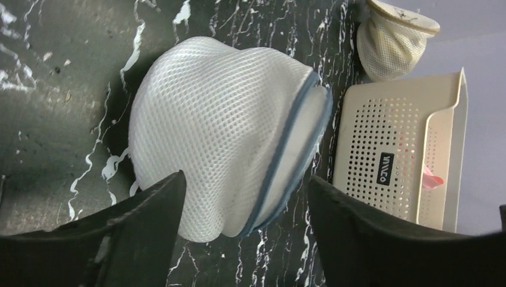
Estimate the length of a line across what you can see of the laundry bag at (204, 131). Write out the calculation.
Actual span ~ 13.9 cm
Opposite edges: (135, 96), (300, 179)
Apparent span = sqrt((300 - 135)**2 + (179 - 96)**2) = 185 px
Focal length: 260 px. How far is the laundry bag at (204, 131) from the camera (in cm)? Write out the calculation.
Distance = focal length * actual span / apparent span = 260 * 13.9 / 185 = 19.5 cm
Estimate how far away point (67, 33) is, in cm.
18.5
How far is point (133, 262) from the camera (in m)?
0.084
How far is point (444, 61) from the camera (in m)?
0.768
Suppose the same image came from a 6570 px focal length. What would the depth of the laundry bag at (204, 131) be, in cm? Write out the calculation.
Distance = focal length * actual span / apparent span = 6570 * 13.9 / 185 = 493.6 cm
